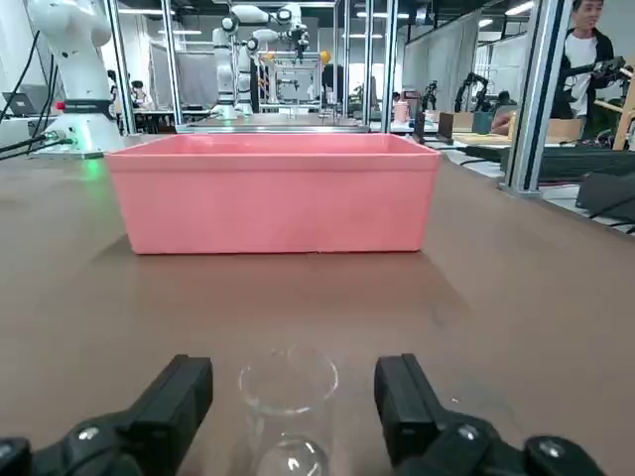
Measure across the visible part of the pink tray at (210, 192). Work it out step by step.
Actual size ≈ 30.1 cm
Opposite edges: (117, 194), (432, 191)
Apparent size = √((432 - 117)² + (194 - 191)²) = 315 px
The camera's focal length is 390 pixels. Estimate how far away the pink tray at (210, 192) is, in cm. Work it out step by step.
Depth = focal length · actual size / apparent size = 390 · 30.1 / 315 = 37.3 cm
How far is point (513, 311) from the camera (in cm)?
28.8
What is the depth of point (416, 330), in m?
0.26
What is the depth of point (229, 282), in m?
0.33
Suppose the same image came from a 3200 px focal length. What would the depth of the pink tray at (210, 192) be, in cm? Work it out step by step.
Depth = focal length · actual size / apparent size = 3200 · 30.1 / 315 = 305.8 cm
